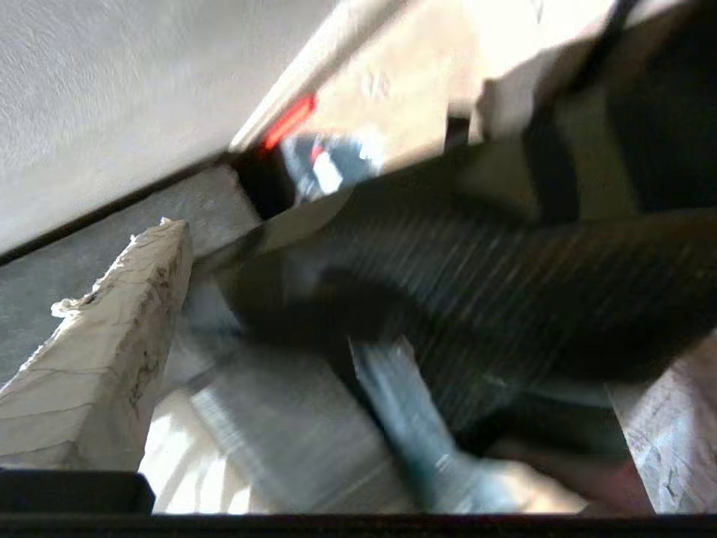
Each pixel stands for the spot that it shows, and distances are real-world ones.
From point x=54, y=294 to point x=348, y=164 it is 41 centimeters.
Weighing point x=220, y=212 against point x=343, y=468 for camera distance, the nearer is point x=220, y=212.
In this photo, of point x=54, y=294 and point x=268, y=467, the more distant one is point x=268, y=467.
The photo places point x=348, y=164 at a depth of 64 centimeters.
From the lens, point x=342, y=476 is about 78 centimeters away.
